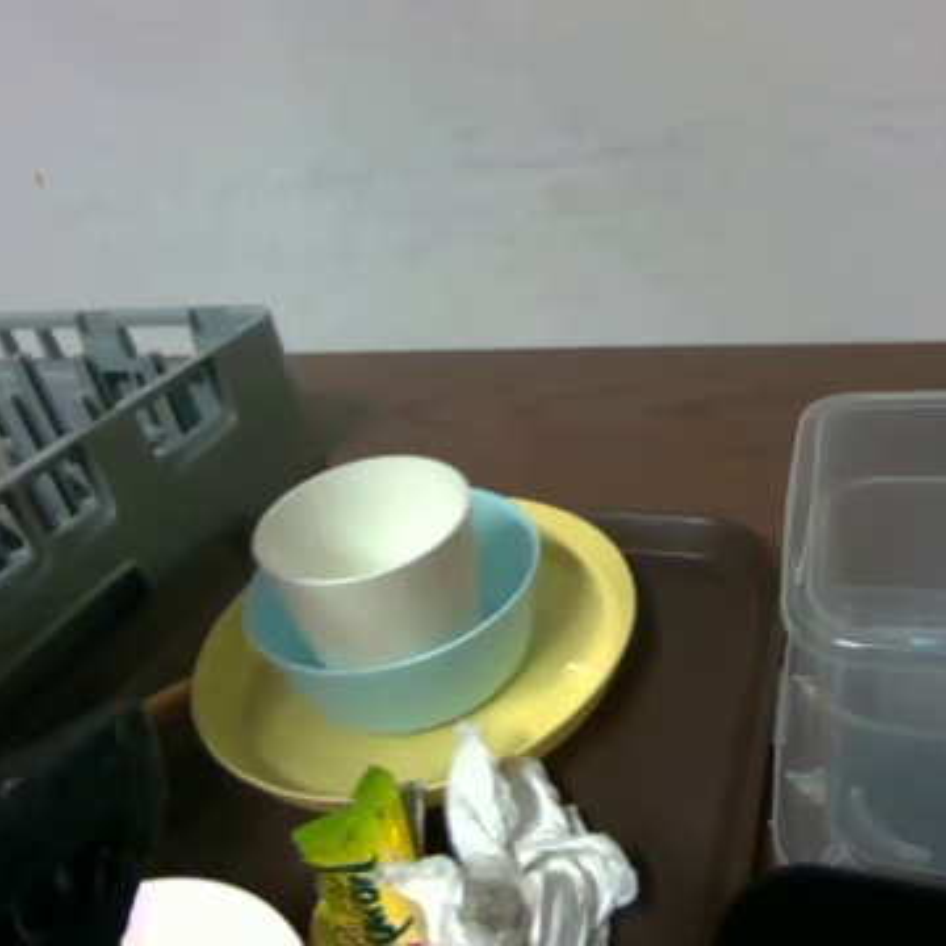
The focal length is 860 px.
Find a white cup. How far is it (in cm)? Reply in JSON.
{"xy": [319, 547], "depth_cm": 31.5}
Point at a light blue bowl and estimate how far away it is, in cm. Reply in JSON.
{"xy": [411, 695], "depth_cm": 30.5}
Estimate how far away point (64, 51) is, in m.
0.630
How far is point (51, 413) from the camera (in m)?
0.584
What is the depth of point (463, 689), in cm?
31.7
